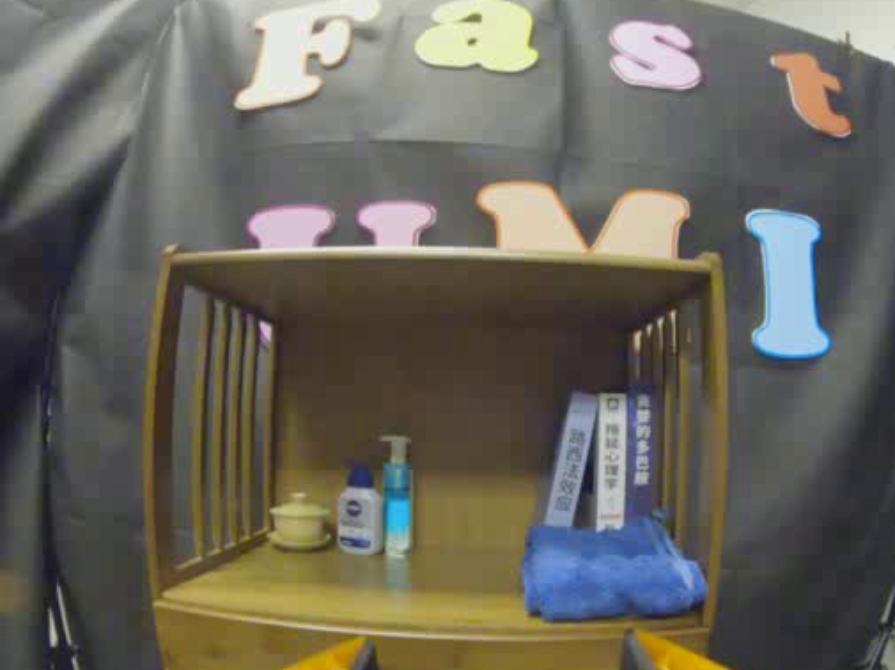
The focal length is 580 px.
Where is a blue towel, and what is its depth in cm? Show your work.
Pixel: (594, 573)
Opposite edges: (521, 574), (696, 564)
Apparent size = √((696 − 521)² + (574 − 564)²) = 175 px
True size ≈ 16.7 cm
Distance = focal length × true size / apparent size = 580 × 16.7 / 175 = 55.3 cm
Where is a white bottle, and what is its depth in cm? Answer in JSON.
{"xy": [358, 502], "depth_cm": 76.1}
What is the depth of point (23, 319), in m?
0.669
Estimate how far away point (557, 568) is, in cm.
53.3
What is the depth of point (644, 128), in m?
0.921
